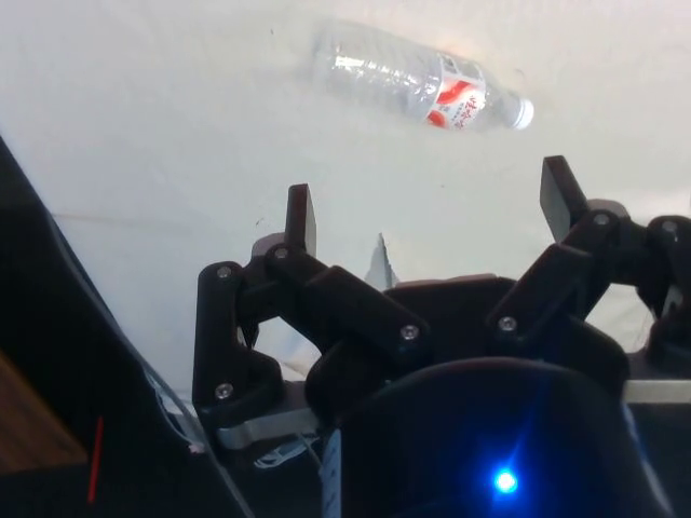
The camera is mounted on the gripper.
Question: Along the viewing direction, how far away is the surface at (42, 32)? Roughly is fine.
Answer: 2 ft

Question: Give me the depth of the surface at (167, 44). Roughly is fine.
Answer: 2 ft

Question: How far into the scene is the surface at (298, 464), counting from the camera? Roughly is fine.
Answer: 4 ft

